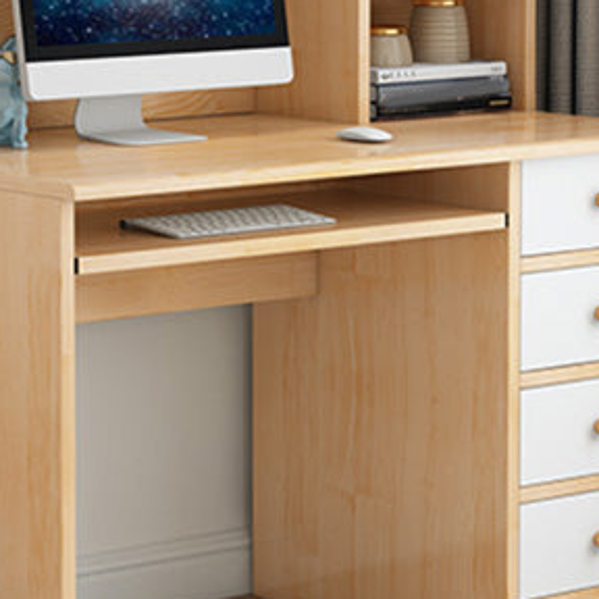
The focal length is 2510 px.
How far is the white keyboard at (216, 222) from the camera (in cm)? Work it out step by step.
Opposite edges: (131, 231), (322, 214)
Real size ≈ 28.0 cm
Size in the image = √((322 - 131)² + (231 - 214)²) = 192 px
Distance from the camera = focal length · real size / size in the image = 2510 · 28.0 / 192 = 366.0 cm
